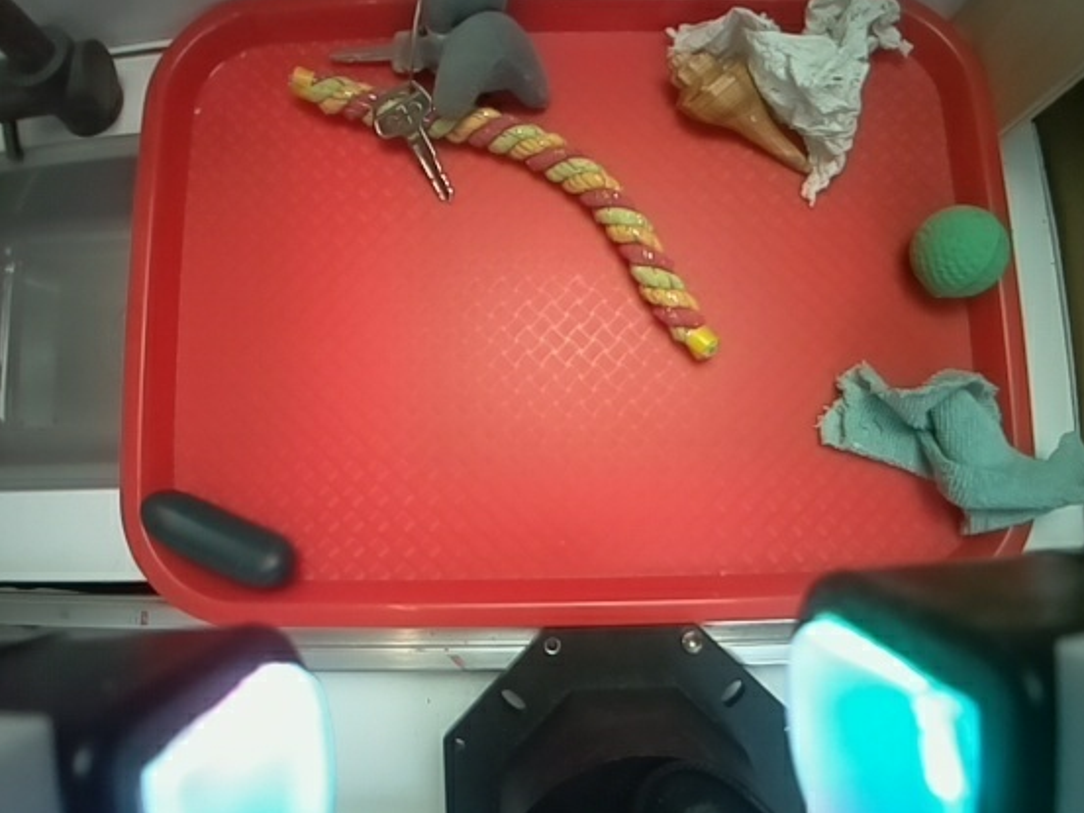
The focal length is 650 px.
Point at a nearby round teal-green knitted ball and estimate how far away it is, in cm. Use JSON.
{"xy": [959, 251], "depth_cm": 27.3}
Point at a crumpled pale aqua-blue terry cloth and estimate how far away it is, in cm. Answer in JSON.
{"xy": [959, 447], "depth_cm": 27.6}
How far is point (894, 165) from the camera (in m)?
0.311
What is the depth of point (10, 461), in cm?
29.5
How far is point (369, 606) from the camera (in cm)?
27.8
